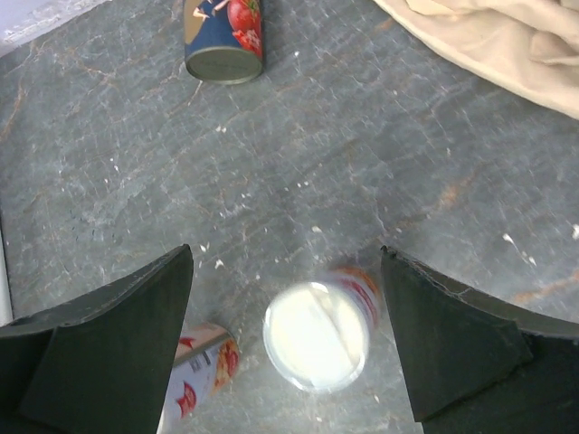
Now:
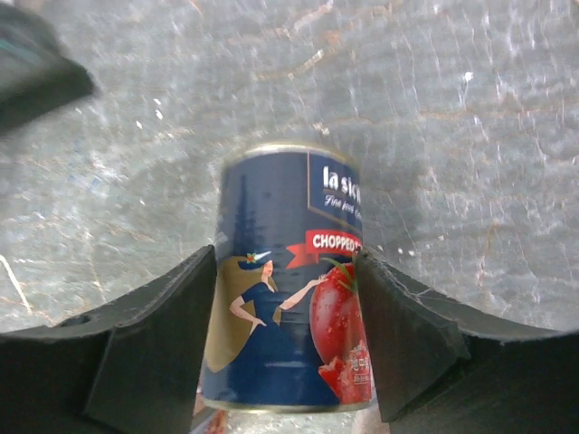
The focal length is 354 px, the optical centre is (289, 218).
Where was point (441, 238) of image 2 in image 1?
[320, 165]
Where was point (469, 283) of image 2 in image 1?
[347, 186]
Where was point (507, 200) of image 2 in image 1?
[349, 122]
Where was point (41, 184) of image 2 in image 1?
[58, 251]
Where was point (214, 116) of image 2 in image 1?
[152, 152]
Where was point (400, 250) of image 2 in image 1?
[299, 185]
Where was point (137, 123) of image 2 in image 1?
[105, 180]
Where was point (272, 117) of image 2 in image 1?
[188, 136]
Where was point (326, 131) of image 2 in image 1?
[224, 129]
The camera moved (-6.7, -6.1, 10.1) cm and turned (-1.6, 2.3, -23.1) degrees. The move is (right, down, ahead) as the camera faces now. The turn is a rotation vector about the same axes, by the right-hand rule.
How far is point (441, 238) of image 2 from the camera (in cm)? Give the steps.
Match in image 1: (320, 165)
Lens distortion: small
Corrected for the turn = (320, 165) rotated by (1.6, -2.3, 23.1) degrees = (326, 169)
Parallax in x = 326 - 441 = -115 px
Pixels from centre = 326 - 289 = 37 px
Depth = (focal length × move right - pixels from centre × move ahead) / parallax = (354 × (-6.7) - 37 × 10.1) / (-115) = (-2371.8 - 373.7) / (-115) = -2745.5 / (-115) = 23.9 cm
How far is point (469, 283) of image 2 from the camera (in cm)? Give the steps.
Match in image 1: (347, 186)
Lens distortion: small
Corrected for the turn = (347, 186) rotated by (1.6, -2.3, 23.1) degrees = (343, 199)
Parallax in x = 343 - 469 = -126 px
Pixels from centre = 343 - 289 = 54 px
Depth = (focal length × move right - pixels from centre × move ahead) / parallax = (354 × (-6.7) - 54 × 10.1) / (-126) = (-2371.8 - 545.4) / (-126) = -2917.2 / (-126) = 23.2 cm
